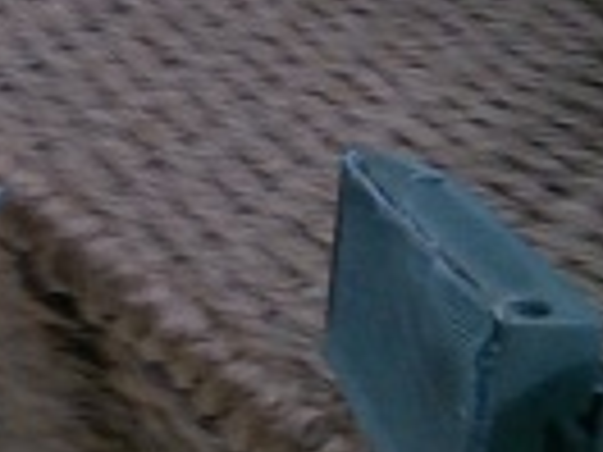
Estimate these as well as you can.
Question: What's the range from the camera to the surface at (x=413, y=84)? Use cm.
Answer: About 29.6 centimetres.

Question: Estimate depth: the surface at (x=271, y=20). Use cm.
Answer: It's about 30.1 centimetres away.

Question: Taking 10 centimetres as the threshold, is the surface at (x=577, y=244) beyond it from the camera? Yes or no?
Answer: Yes

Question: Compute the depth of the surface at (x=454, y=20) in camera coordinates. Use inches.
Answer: The camera is 12.4 inches from the surface at (x=454, y=20).

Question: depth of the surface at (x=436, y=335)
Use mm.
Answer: That's 86 millimetres.

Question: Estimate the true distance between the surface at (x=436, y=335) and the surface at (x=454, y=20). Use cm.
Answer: That's roughly 24.2 centimetres.

